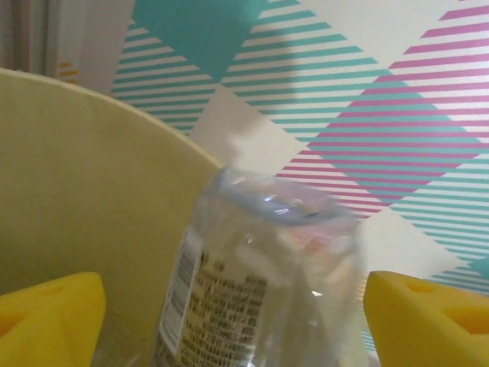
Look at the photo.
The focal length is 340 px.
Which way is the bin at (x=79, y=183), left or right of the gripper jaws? Left.
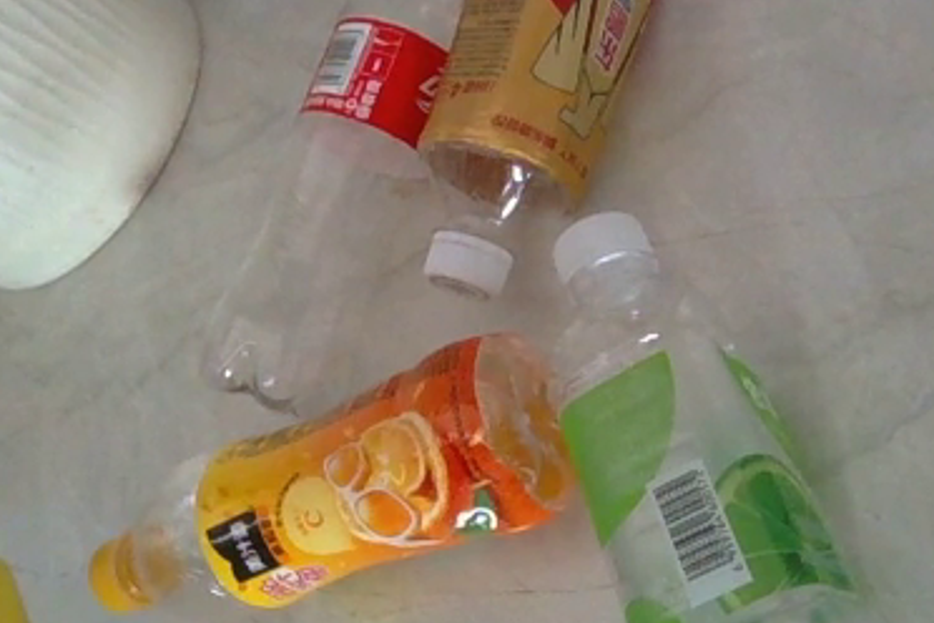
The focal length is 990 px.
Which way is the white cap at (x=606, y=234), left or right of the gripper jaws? Right.
